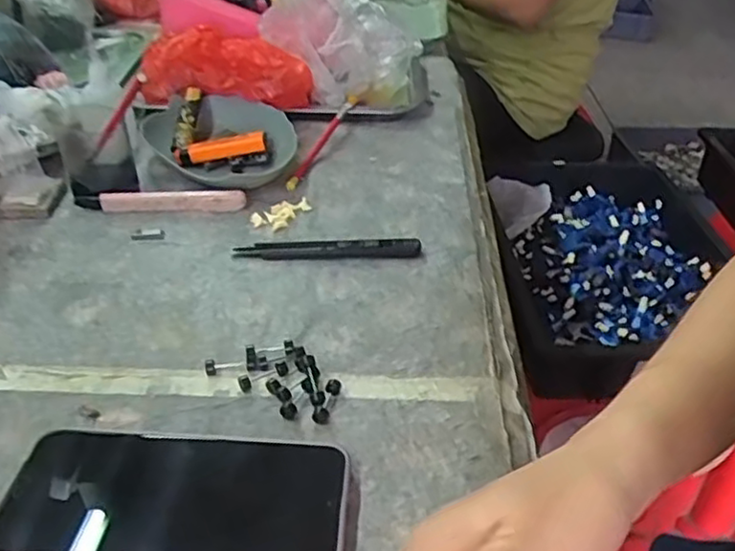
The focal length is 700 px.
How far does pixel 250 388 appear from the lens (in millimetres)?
408

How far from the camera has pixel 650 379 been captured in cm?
28.5

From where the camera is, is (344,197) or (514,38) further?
(514,38)

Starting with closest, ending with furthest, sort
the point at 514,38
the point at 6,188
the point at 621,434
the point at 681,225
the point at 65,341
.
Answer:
the point at 621,434 → the point at 65,341 → the point at 6,188 → the point at 681,225 → the point at 514,38

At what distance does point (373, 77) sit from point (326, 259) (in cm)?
26.6

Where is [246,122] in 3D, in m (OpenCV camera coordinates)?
(-0.121, -0.153, 0.698)

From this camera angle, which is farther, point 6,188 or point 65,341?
point 6,188

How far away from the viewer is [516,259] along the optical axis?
0.923 metres

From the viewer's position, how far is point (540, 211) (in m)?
0.986

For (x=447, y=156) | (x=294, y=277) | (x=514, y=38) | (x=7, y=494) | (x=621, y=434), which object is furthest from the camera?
(x=514, y=38)

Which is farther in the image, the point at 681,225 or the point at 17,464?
the point at 681,225

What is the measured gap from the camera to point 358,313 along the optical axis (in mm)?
467

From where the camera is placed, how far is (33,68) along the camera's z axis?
2.366ft

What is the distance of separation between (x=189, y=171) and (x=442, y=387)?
0.323m

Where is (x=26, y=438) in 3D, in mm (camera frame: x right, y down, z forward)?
(-184, 88, 376)

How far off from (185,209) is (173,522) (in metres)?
0.304

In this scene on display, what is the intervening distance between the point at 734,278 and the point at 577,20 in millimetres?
874

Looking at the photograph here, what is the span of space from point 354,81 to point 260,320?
0.329 meters

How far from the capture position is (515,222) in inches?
38.13

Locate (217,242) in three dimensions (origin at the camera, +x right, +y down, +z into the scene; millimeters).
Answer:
(-115, -25, 534)

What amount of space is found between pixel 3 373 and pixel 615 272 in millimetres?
713

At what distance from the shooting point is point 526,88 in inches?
46.03

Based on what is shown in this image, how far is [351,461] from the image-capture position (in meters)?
0.365
